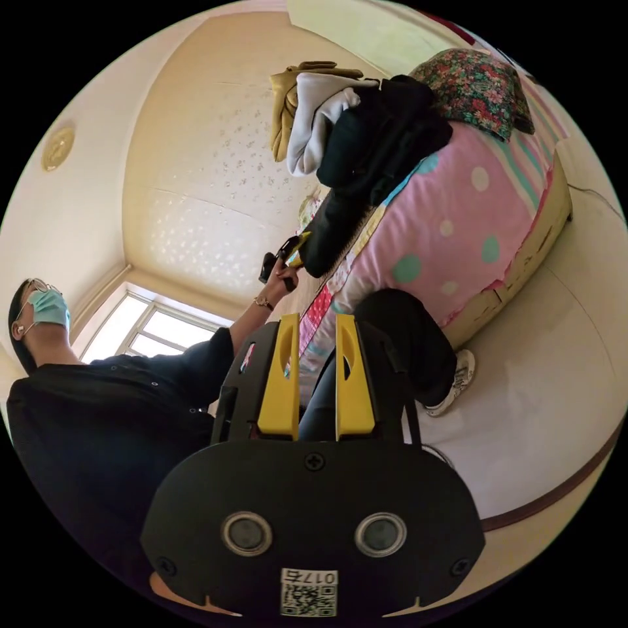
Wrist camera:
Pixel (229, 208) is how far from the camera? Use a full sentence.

By my estimate, pixel (229, 208) is 1.56 meters from the camera.

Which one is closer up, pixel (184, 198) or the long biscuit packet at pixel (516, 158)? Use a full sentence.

I can't find the long biscuit packet in this picture.

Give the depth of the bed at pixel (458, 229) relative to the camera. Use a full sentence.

Looking through the camera, the bed at pixel (458, 229) is about 0.23 meters away.

